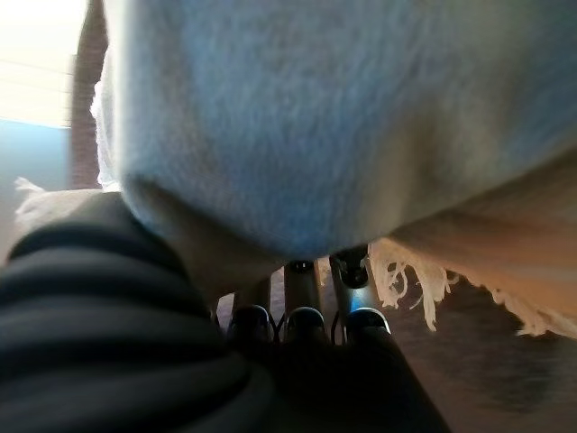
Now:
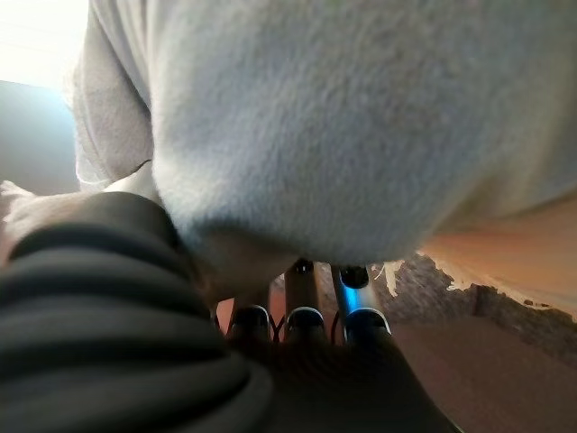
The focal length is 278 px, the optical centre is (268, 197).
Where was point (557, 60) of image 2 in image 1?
out of view
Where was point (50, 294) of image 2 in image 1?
on the gripper
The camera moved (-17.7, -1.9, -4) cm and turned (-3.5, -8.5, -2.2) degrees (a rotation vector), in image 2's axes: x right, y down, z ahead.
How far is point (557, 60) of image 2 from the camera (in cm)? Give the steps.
In image 1: out of view, so can't triangulate
Estimated depth ≈ 5.0 cm
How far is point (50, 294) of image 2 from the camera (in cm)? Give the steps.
In image 1: it moves with the camera, so can't triangulate
Estimated depth ≈ 4.4 cm
